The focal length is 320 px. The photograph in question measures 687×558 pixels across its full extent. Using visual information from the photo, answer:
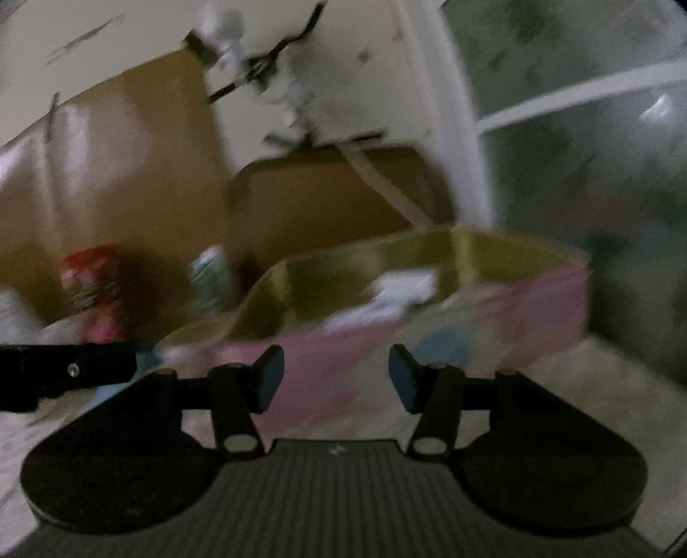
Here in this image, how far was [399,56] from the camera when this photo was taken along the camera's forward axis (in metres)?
0.471

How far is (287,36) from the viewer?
0.439 m

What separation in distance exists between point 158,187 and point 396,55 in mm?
484

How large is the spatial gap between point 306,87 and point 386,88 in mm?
155

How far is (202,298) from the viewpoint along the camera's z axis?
1.465ft

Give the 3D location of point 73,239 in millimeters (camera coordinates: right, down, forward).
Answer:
(-539, -81, 459)

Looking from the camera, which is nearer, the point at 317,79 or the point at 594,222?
the point at 594,222

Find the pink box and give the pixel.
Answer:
(494,326)

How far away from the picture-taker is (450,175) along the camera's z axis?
0.501m

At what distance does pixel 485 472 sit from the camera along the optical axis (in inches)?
1.83

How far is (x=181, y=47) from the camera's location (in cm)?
41.7

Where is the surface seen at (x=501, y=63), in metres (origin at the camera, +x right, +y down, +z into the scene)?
(0.230, -0.315, 0.340)

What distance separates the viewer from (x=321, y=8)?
42.6 cm

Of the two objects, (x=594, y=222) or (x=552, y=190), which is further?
(x=552, y=190)

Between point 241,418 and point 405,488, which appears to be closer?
point 405,488

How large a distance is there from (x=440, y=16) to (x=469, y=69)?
5.16 inches

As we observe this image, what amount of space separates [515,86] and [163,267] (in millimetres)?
623

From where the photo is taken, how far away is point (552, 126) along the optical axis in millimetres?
304
